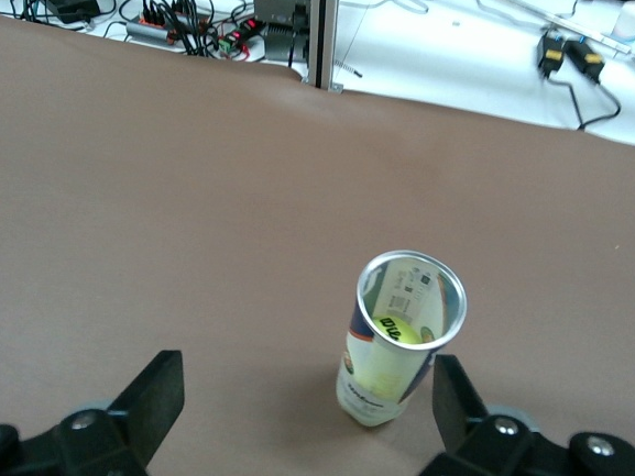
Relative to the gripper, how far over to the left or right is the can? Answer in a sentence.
Relative to the jaws, the side-to-side position of the can is 2.8 inches right.
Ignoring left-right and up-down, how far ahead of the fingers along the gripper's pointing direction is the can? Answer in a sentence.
Only counting the approach direction, the can is forward of the fingertip plane by 6.8 inches.
